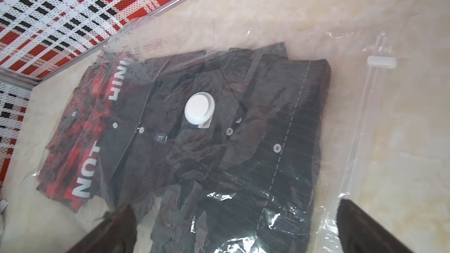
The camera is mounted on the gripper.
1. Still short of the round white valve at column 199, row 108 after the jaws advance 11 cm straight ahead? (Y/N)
Y
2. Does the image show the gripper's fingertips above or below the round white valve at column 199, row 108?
below
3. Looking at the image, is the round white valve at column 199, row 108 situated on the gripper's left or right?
left
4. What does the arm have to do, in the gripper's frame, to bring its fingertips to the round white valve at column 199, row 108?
left 5.9 cm, then down 8.2 cm, then forward 25.2 cm
